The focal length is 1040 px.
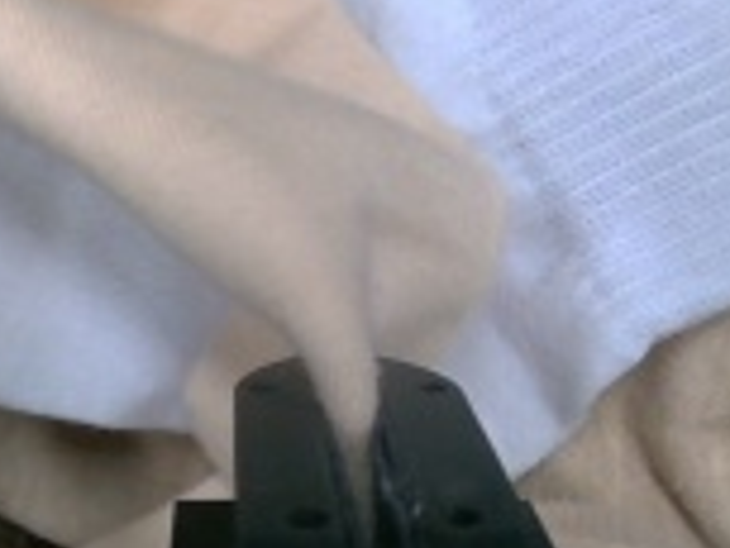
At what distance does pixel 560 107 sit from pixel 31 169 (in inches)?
2.76

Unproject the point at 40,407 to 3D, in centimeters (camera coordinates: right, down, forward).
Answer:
(-4.2, 1.7, 13.1)

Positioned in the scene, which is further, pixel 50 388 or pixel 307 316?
pixel 50 388

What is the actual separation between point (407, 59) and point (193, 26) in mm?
28

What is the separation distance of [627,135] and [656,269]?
0.017 metres

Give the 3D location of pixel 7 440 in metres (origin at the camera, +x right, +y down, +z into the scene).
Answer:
(-0.053, 0.024, 0.146)

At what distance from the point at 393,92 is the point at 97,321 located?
0.157 feet

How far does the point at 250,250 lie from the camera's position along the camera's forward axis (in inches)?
4.09

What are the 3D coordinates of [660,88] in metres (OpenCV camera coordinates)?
(0.035, -0.022, 0.134)

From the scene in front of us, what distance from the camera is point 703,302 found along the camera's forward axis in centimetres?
12.8

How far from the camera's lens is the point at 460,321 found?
0.123 meters

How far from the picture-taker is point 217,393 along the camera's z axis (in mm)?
123

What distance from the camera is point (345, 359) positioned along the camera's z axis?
4.10 inches

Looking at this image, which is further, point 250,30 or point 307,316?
point 250,30

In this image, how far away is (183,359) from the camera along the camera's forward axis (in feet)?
0.406

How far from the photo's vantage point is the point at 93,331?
5.21 inches

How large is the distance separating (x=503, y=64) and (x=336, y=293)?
50mm

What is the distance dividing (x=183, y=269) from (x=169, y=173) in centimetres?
2.7

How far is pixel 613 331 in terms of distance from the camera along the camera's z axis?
13.1 cm

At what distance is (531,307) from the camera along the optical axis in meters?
0.128
